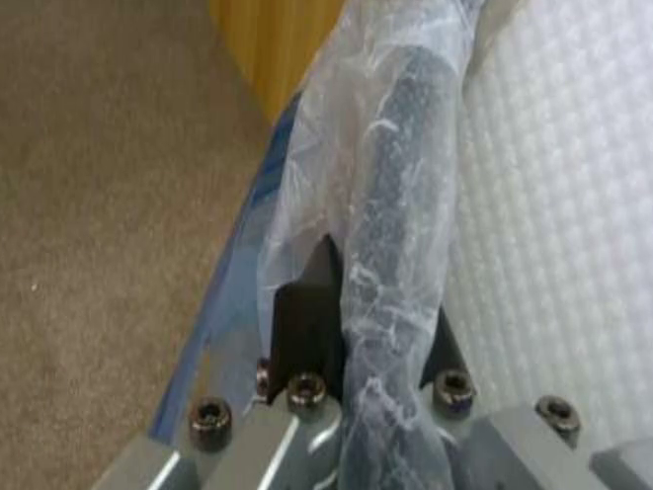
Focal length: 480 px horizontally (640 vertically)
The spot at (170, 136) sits 603 mm from the camera.
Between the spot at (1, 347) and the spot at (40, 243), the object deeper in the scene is the spot at (40, 243).
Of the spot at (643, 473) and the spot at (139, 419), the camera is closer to the spot at (643, 473).
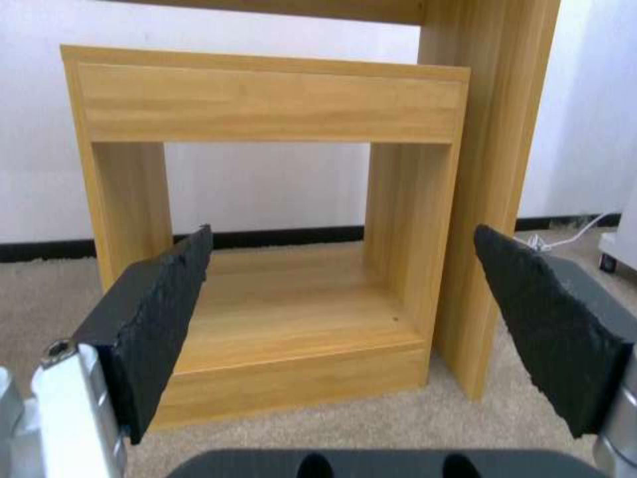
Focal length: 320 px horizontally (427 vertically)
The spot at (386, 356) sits 645 mm from the camera.
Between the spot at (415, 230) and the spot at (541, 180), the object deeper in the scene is the spot at (541, 180).
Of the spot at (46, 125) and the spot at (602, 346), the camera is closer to the spot at (602, 346).
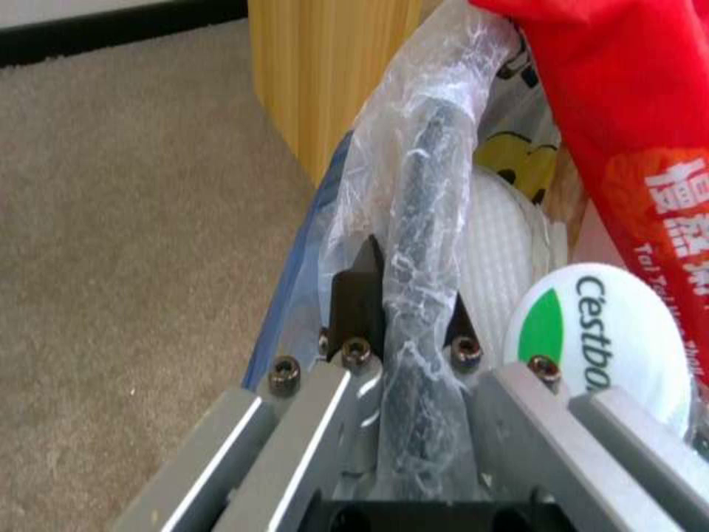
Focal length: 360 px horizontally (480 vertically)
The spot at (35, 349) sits 408 mm from the camera.
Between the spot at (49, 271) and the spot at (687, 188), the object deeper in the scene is the spot at (49, 271).
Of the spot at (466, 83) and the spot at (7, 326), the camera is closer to the spot at (466, 83).
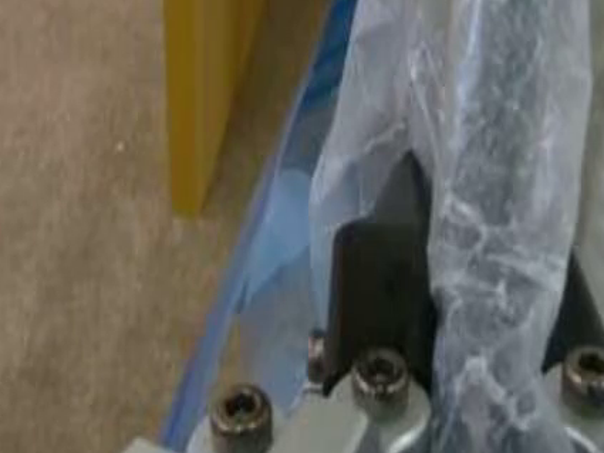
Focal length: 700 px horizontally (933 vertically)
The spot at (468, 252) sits 103 mm from the camera.
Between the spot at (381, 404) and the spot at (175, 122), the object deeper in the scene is the spot at (175, 122).
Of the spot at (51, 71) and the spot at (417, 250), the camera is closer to the spot at (417, 250).
